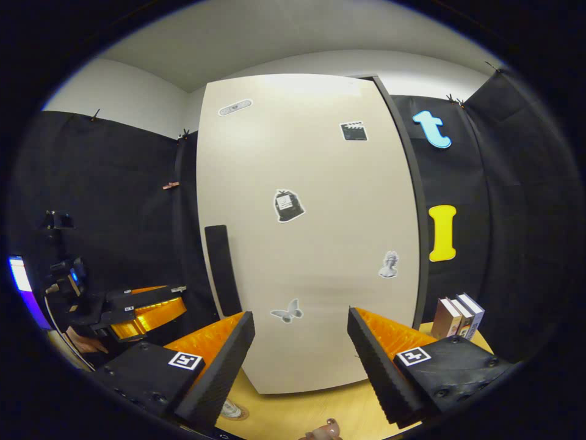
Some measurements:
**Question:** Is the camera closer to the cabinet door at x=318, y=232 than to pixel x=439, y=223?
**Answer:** yes

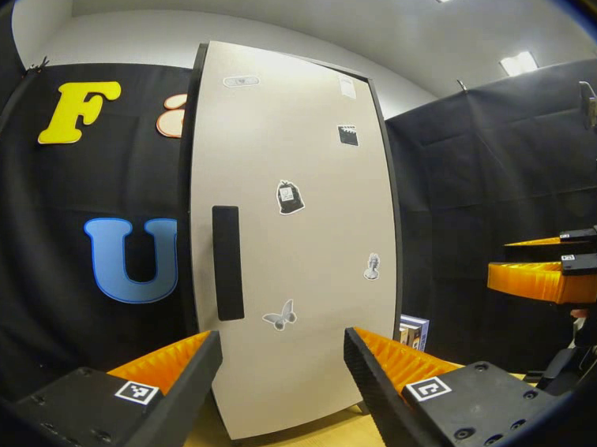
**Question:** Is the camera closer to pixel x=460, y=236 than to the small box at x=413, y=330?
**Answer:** no

